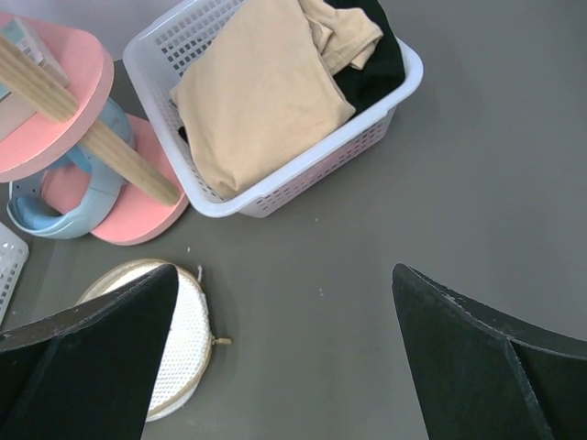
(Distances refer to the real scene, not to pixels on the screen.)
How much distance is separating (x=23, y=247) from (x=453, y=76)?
0.644 m

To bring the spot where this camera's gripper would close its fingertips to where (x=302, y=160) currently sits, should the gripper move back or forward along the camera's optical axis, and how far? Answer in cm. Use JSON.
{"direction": "forward", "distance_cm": 18.7}

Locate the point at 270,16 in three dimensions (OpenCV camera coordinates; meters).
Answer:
(-0.027, -0.236, 0.407)

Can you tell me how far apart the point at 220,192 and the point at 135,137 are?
0.741 feet

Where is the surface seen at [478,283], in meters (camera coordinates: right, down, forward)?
(0.179, 0.059, 0.345)

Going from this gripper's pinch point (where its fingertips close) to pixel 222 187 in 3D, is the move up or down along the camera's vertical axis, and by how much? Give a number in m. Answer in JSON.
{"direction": "up", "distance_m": 0.058}

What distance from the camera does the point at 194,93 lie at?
44.2cm

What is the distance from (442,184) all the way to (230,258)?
25.8cm

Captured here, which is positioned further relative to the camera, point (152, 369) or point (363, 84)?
point (363, 84)

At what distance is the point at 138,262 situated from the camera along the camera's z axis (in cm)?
42.8

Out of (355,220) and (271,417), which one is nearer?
(271,417)

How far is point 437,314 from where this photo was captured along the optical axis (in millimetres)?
104

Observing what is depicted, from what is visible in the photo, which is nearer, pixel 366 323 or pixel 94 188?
pixel 366 323

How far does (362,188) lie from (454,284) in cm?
14.5

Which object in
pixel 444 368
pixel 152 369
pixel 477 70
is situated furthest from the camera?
pixel 477 70

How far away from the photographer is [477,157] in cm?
39.8

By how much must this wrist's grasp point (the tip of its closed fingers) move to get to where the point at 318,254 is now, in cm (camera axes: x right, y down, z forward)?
(3.2, 1.5, 25.5)

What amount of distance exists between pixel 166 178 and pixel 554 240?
1.386ft

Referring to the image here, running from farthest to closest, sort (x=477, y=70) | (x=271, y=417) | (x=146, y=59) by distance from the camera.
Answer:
1. (x=146, y=59)
2. (x=477, y=70)
3. (x=271, y=417)

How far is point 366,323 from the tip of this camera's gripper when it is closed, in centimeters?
23.8

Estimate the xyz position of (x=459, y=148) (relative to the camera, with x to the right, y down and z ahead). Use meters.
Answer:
(0.189, -0.085, 0.408)

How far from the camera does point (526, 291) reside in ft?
1.085

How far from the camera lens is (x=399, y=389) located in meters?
0.329

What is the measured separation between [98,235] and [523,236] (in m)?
0.501

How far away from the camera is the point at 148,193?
42.8 cm

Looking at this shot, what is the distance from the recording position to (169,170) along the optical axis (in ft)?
1.563

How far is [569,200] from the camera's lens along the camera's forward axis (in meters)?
0.352
